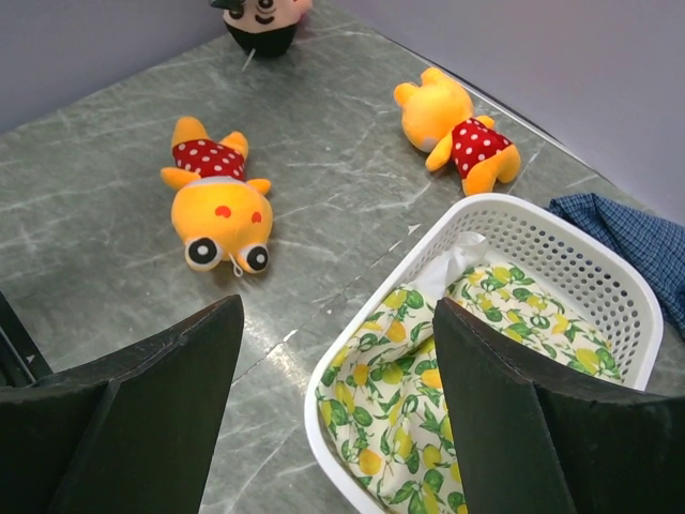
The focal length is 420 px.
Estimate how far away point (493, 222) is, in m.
0.490
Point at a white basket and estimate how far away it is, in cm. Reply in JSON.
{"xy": [576, 268], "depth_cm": 47.3}
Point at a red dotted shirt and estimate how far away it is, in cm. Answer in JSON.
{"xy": [476, 141], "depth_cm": 54.6}
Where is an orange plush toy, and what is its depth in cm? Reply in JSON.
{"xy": [441, 125], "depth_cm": 56.9}
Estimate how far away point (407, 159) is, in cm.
61.5
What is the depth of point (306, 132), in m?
0.629
